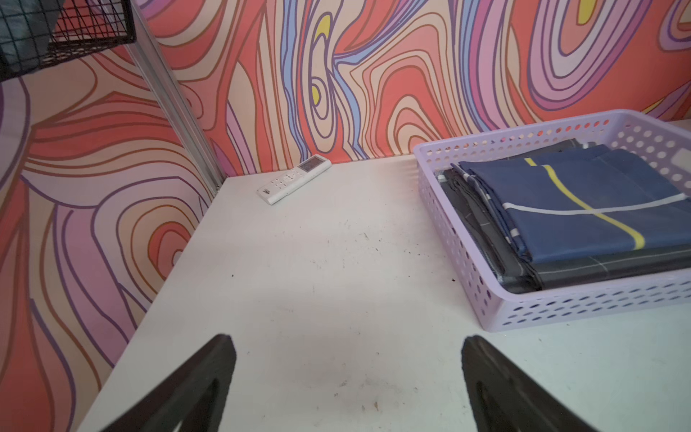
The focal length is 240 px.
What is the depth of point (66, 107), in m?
0.304
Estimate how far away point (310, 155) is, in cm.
56.2
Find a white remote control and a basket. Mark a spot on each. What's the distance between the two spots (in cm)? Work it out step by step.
White remote control: at (317, 164), depth ≈ 51.1 cm
Basket: at (624, 129), depth ≈ 37.3 cm
Difference across the image ≈ 49.2 cm
Depth difference = 51.1 - 37.3 = 13.8 cm
Distance = √(difference across the image² + depth difference²) = √(49.2² + 13.8²) = 51.1 cm
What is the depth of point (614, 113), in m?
0.372
